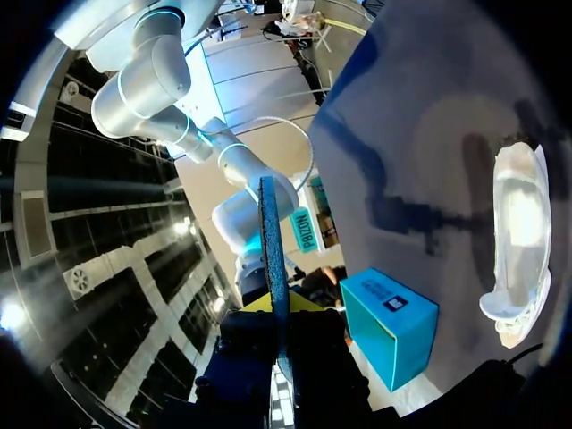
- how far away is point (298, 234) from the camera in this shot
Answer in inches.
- It's about 69 inches away.
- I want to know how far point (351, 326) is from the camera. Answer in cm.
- Its depth is about 67 centimeters.
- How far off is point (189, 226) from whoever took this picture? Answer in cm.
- It's about 680 centimeters away.
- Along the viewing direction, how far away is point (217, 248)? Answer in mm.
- About 2227 millimeters from the camera.
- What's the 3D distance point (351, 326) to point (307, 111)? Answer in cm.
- I'd say 220 centimeters.
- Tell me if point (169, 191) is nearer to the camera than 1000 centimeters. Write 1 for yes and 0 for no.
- 1
